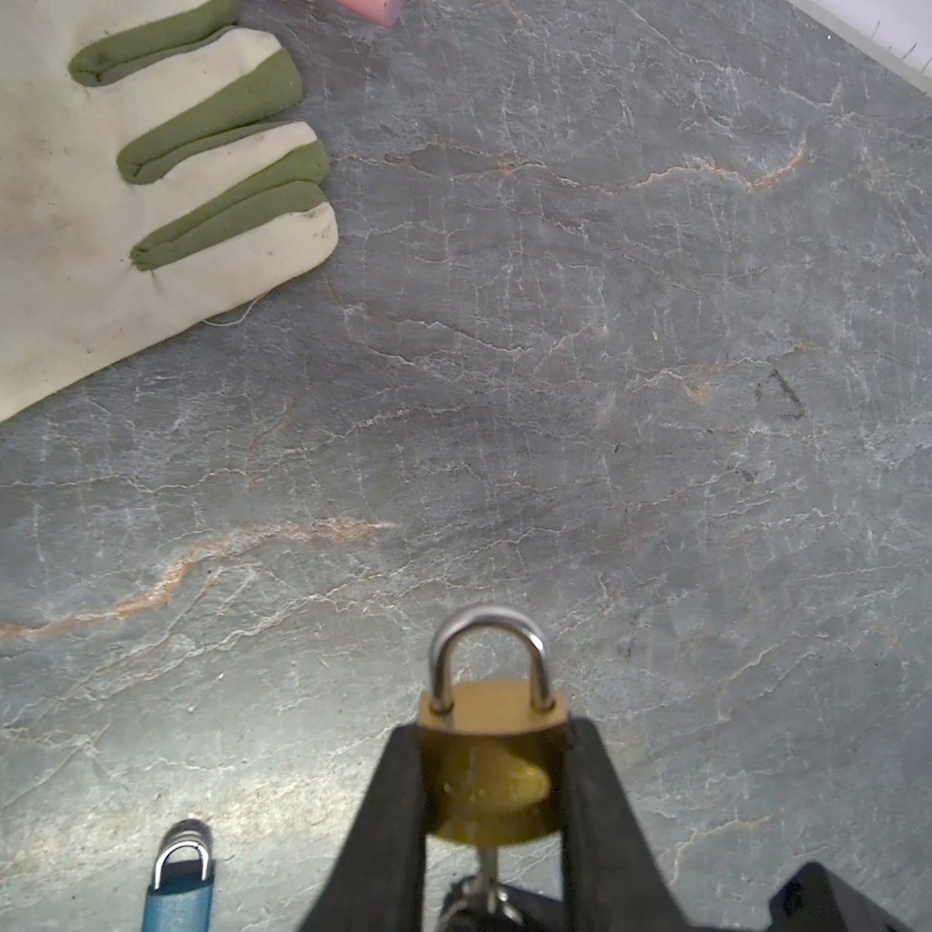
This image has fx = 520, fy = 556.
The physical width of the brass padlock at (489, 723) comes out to one inch.
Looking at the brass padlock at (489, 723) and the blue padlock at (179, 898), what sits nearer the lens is the brass padlock.
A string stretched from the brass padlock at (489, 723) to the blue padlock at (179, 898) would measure nine inches.
